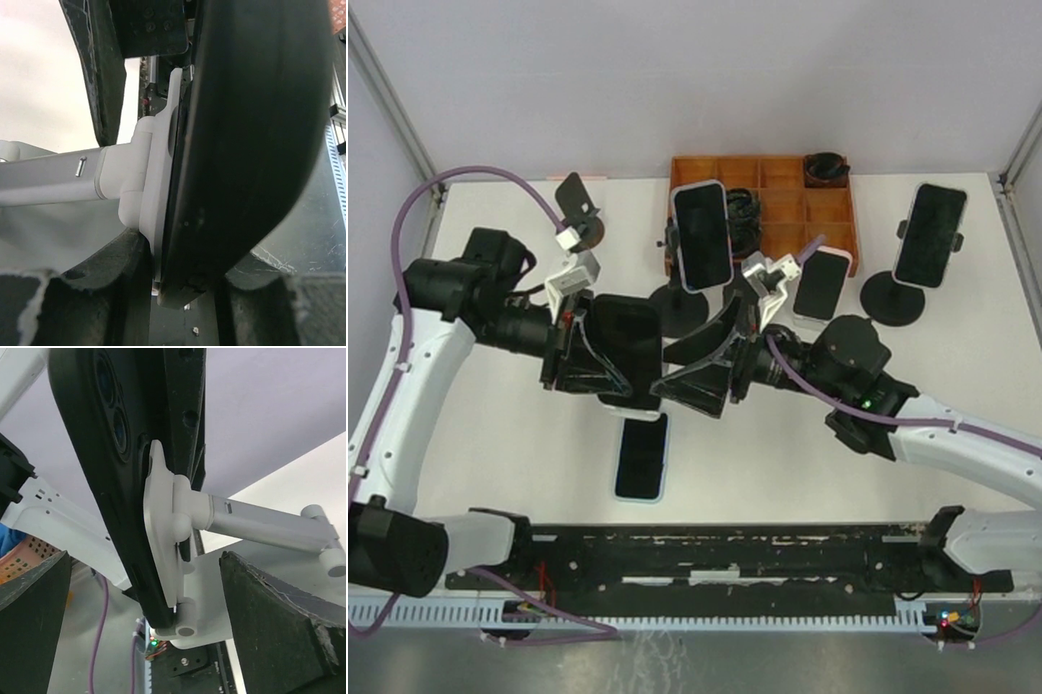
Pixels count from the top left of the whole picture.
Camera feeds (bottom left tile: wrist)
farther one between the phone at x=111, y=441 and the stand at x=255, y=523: The stand.
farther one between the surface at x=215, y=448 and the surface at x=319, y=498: The surface at x=215, y=448.
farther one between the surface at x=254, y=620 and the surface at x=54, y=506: The surface at x=54, y=506.
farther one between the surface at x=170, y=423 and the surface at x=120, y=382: The surface at x=170, y=423.
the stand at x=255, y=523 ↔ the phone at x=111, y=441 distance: 8.2cm.
